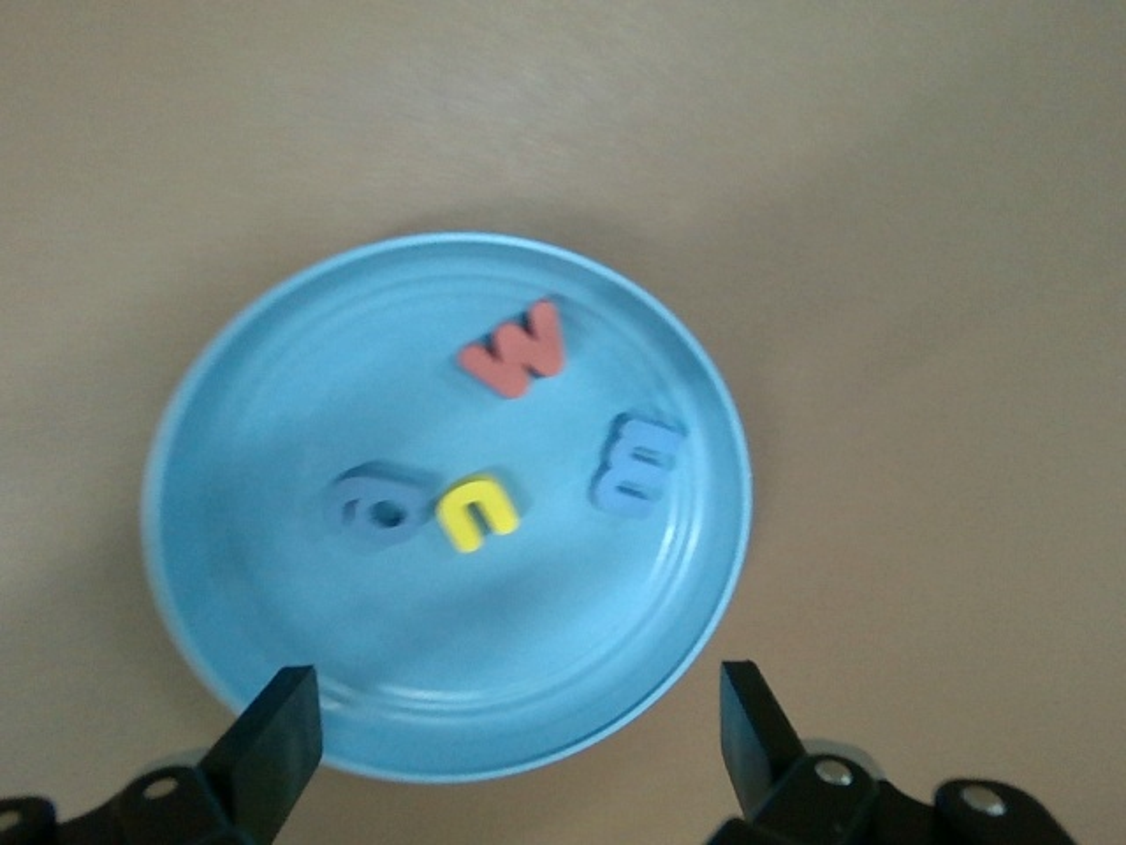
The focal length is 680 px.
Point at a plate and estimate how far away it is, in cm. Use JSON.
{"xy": [447, 479], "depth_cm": 24.2}
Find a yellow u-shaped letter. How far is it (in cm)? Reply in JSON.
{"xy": [479, 492], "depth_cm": 23.9}
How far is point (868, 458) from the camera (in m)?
0.28
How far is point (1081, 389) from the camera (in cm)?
28.4
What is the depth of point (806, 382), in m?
0.26
